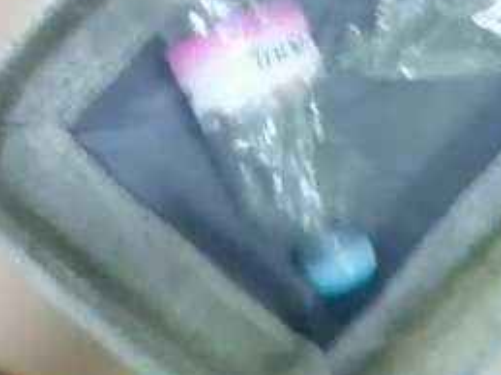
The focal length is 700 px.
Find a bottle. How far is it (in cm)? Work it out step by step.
Location: (242, 51)
Edge pixels: (205, 135), (320, 78)
Apparent size = √((320 - 205)² + (135 - 78)²) = 128 px
Real size ≈ 5.0 cm
Depth = focal length × real size / apparent size = 700 × 5.0 / 128 = 27.3 cm
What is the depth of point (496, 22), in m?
0.336
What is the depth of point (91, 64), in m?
0.278
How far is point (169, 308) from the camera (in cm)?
30.2
